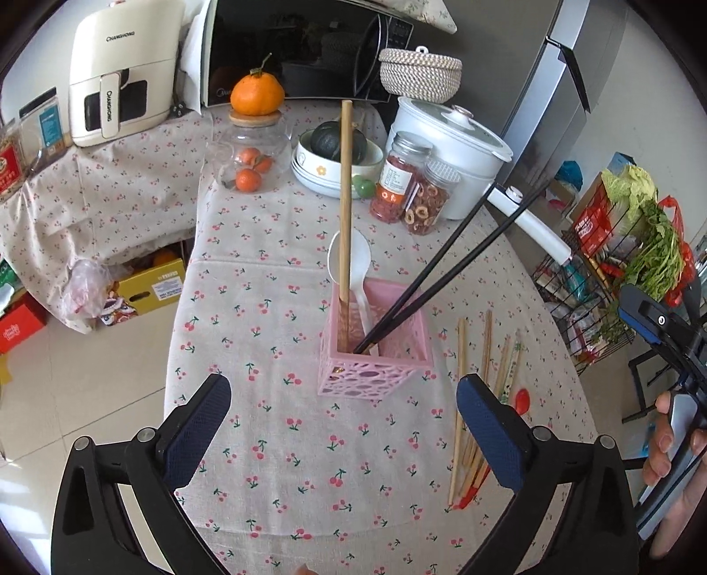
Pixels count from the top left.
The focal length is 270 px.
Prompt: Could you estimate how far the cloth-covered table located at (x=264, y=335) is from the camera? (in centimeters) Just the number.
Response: 27.8

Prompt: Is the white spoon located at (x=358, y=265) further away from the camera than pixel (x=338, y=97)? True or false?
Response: false

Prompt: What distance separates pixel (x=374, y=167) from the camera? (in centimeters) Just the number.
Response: 39.6

